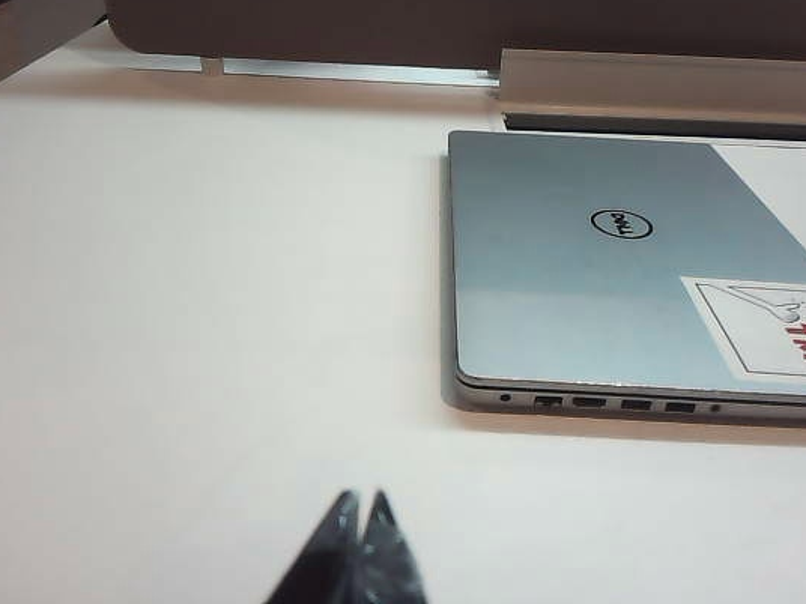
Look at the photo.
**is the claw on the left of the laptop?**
Yes.

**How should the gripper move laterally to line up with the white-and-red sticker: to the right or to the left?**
Right.

